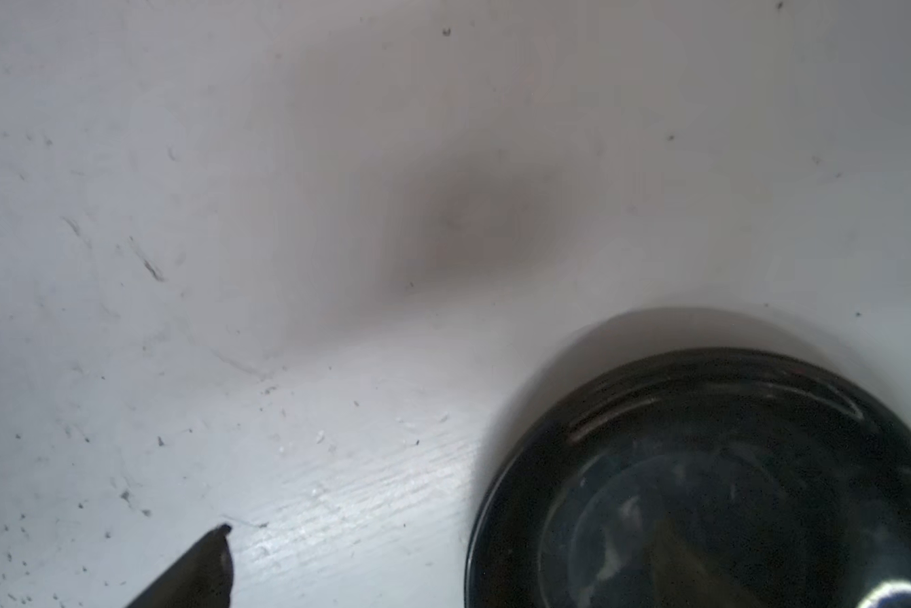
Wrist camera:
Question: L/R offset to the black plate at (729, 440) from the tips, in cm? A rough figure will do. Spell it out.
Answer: Right by nine centimetres

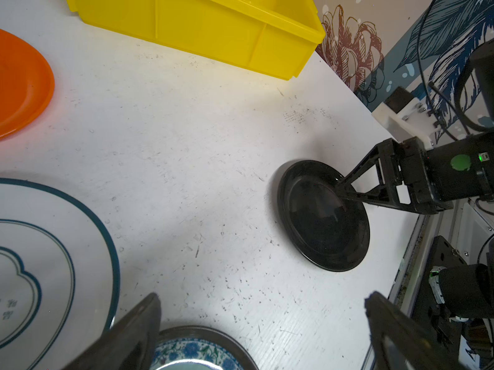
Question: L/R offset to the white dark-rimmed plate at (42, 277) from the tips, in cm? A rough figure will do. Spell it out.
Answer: Left by seventeen centimetres

